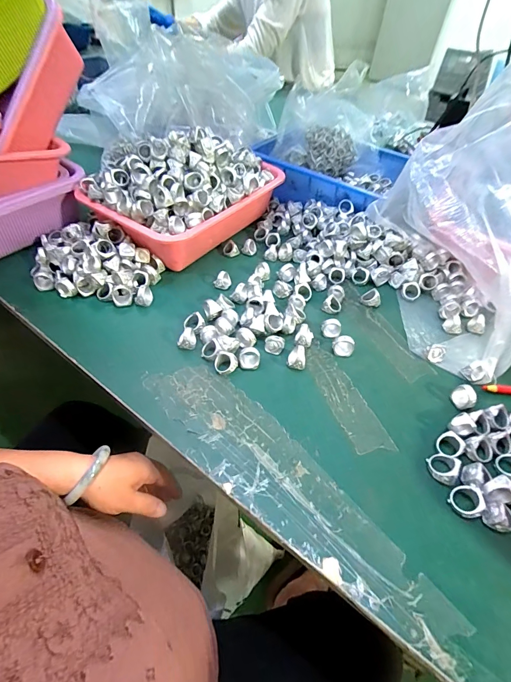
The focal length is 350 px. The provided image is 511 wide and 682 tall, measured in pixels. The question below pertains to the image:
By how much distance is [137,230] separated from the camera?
1.531ft

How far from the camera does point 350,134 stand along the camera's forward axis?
0.660m

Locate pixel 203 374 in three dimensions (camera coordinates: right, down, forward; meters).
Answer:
(-0.061, 0.039, 0.413)

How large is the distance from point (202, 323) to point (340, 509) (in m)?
0.261

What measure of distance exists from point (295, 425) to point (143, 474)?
0.183 m

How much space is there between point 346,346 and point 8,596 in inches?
15.05

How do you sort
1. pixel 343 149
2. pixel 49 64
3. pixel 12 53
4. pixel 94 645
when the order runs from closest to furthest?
pixel 94 645 < pixel 12 53 < pixel 49 64 < pixel 343 149

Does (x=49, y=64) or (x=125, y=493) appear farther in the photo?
(x=49, y=64)

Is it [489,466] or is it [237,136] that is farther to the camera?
[237,136]

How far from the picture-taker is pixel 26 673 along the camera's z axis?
0.543 ft

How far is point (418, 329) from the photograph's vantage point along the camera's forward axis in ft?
1.590

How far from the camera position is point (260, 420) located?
0.378 m

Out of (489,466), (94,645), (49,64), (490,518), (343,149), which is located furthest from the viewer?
(343,149)

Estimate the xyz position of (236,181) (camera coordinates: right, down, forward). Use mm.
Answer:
(-30, -247, 537)

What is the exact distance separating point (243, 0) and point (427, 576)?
160.2 centimetres

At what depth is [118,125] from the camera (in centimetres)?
70.4

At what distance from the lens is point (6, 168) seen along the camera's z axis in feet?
1.556

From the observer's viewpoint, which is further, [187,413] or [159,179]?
[159,179]

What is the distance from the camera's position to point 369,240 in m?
0.540

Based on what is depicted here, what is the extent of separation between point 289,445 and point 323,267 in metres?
0.295

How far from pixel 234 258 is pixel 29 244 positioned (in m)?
0.318

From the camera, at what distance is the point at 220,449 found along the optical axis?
0.353 meters

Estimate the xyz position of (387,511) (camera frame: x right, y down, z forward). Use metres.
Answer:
(0.123, 0.159, 0.324)
